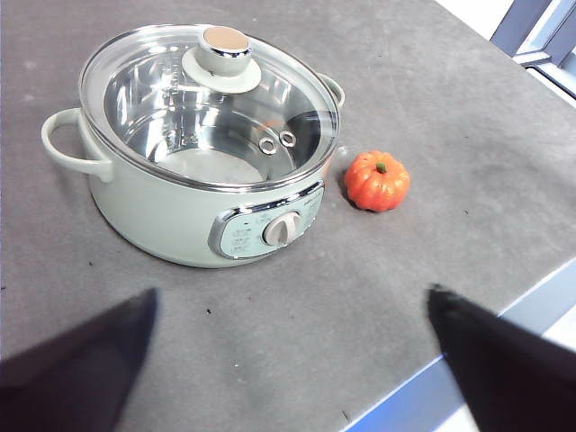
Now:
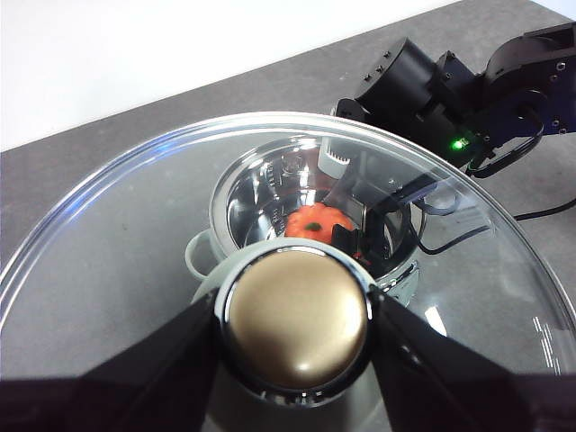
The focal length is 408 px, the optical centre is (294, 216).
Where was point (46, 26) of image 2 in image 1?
out of view
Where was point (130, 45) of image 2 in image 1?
out of view
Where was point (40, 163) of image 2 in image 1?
out of view
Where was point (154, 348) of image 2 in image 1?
on the gripper
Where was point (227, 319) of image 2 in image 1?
moved
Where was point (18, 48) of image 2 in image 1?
out of view
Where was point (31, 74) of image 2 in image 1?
out of view
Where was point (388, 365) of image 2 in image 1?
on the gripper
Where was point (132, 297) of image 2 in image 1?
out of view
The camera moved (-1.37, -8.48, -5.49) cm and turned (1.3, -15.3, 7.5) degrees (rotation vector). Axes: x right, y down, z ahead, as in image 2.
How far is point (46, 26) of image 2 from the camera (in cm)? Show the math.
Same point in image 1: out of view, so can't triangulate
Depth ≈ 64.3 cm
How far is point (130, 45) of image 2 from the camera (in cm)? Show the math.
Same point in image 1: out of view, so can't triangulate
Depth ≈ 72.6 cm
